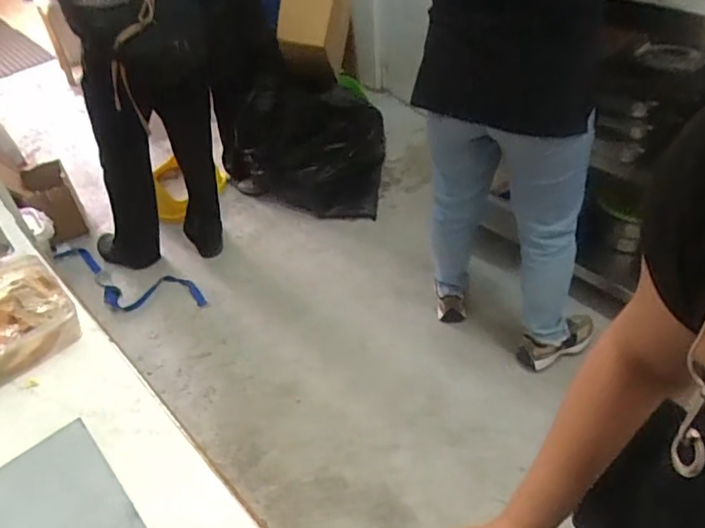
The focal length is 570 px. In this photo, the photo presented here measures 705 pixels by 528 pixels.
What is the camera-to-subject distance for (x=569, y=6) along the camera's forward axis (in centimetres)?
106.2

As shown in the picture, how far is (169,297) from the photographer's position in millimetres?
1800

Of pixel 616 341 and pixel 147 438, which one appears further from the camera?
pixel 147 438

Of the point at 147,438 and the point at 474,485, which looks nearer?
the point at 147,438

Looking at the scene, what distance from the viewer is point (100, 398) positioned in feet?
2.357

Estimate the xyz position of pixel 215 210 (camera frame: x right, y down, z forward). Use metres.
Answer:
(-0.479, -0.187, 1.966)

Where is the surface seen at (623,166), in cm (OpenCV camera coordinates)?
(66.5, -24.0, 145.7)

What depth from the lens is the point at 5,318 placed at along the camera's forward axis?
731 millimetres

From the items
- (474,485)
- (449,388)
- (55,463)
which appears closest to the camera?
(55,463)

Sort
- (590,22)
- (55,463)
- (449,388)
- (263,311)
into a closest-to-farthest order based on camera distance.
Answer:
(55,463), (590,22), (449,388), (263,311)

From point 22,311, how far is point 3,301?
27 millimetres

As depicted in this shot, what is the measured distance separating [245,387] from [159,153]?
129.6 cm

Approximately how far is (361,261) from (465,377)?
0.541 meters

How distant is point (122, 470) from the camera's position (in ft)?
2.096

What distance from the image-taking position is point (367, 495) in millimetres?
1327

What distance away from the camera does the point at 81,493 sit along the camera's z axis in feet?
2.009

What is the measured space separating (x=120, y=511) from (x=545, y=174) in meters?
0.995

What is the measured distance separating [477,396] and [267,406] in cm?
55.5

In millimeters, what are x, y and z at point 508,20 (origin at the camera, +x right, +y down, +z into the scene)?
(271, -426, 1026)

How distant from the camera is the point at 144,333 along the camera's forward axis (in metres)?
1.685

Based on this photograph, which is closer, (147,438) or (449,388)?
(147,438)

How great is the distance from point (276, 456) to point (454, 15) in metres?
1.063

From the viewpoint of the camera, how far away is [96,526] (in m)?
0.591
